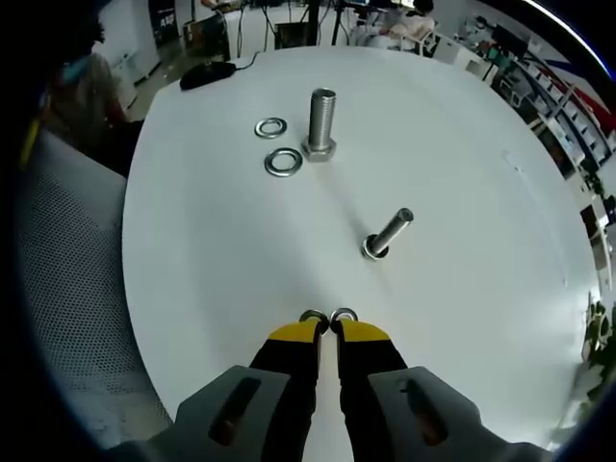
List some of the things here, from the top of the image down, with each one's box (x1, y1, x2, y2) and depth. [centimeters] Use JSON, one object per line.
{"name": "silver metal bolt", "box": [302, 89, 336, 162], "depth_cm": 17.2}
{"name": "silver metal washer", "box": [254, 117, 288, 139], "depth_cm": 20.2}
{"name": "silver metal washer", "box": [264, 147, 303, 177], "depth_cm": 18.4}
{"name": "silver metal bolt", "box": [362, 208, 414, 260], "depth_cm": 13.7}
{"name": "silver metal washer", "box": [330, 308, 358, 322], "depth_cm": 13.3}
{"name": "silver metal washer", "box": [299, 310, 329, 337], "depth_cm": 13.1}

